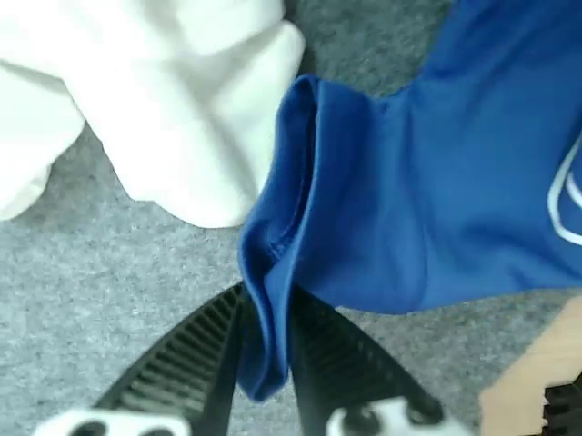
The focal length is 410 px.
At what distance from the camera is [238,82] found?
0.137m

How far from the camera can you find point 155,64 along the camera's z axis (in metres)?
0.124

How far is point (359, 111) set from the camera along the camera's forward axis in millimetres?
146

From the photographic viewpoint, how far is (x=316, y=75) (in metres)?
0.156

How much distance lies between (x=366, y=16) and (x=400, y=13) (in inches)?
0.48

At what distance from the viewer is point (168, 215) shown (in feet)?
0.589

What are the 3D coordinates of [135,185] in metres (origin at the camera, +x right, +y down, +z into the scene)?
(-0.054, -0.012, 0.144)

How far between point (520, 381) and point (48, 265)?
0.246m

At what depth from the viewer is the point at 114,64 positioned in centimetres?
12.2

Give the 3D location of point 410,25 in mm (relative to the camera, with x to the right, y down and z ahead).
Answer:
(44, -71, 151)

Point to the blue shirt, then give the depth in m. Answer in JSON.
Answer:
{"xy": [409, 182], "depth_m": 0.163}

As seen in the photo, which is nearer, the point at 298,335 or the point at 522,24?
the point at 298,335

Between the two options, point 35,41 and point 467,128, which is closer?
point 35,41

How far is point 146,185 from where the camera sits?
0.144m

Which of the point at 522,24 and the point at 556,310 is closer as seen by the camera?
the point at 522,24

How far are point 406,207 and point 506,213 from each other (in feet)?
0.130

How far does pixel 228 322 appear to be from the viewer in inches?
4.29

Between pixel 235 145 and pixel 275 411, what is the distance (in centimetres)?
15.5
